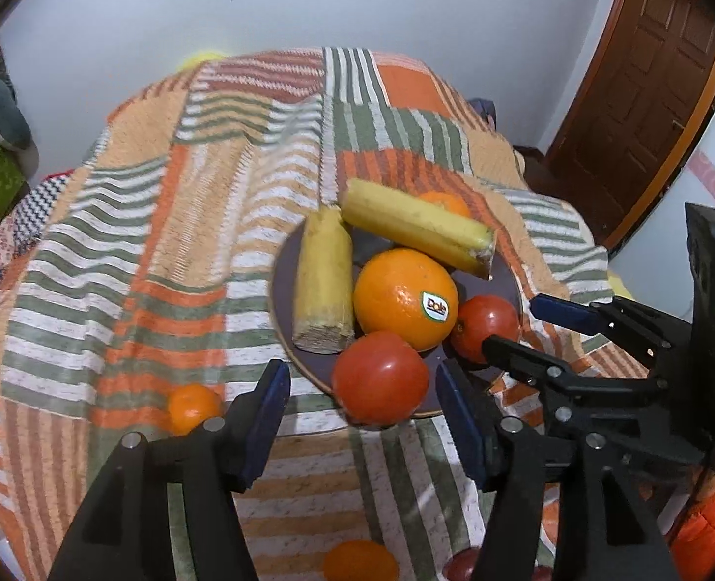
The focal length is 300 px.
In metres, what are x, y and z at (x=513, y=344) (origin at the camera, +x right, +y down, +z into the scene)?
(0.081, 0.028, 0.140)

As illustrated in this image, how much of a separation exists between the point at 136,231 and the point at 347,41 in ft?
3.84

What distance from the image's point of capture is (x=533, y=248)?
0.913 ft

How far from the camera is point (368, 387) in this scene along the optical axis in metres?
0.13

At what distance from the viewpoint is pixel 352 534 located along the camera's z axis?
126 millimetres

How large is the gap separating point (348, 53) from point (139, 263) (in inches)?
21.02

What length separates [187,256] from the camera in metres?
0.22

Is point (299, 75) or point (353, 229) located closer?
point (353, 229)

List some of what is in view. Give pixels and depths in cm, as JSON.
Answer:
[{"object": "small mandarin", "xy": [194, 409], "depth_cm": 14.5}, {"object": "round dark-purple plate", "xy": [280, 310], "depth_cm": 19.6}]

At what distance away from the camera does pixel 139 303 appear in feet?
0.59

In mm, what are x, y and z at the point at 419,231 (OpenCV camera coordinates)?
(38, -37, 182)

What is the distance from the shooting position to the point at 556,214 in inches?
12.78

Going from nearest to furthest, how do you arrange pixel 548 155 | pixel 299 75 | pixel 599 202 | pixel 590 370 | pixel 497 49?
pixel 590 370 < pixel 299 75 < pixel 497 49 < pixel 599 202 < pixel 548 155

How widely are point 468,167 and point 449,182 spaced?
75 millimetres

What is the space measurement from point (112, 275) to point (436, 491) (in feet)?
0.96

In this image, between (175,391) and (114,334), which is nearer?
(175,391)

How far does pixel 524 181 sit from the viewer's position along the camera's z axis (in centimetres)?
44.1

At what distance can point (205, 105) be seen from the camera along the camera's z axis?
0.30m
